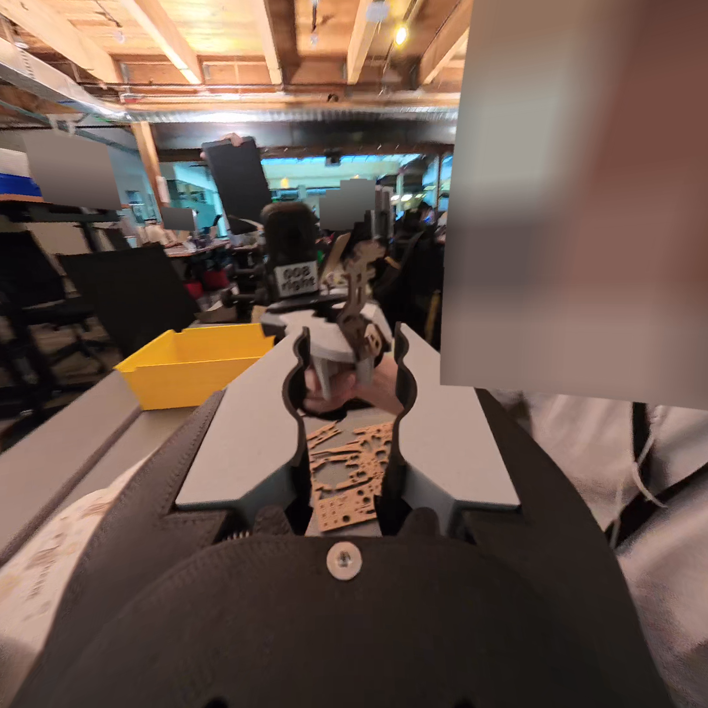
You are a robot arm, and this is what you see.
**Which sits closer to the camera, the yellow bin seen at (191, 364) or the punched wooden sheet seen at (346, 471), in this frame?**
The punched wooden sheet, by the look of it.

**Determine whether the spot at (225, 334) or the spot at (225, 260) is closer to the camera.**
The spot at (225, 334), I think.

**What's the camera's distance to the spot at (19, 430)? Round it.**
Roughly 164 centimeters.

